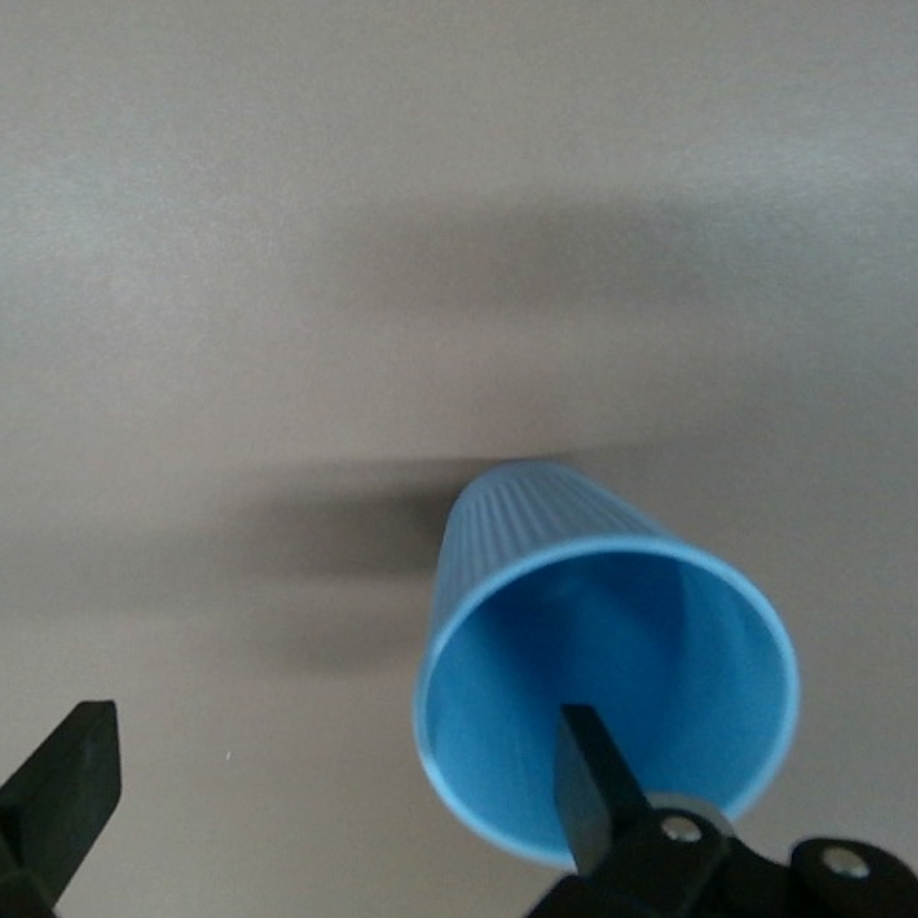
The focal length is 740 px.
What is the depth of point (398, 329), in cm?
23.5
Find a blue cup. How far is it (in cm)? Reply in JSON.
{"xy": [570, 601], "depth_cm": 25.7}
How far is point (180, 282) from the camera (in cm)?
23.0
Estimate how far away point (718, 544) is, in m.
0.256
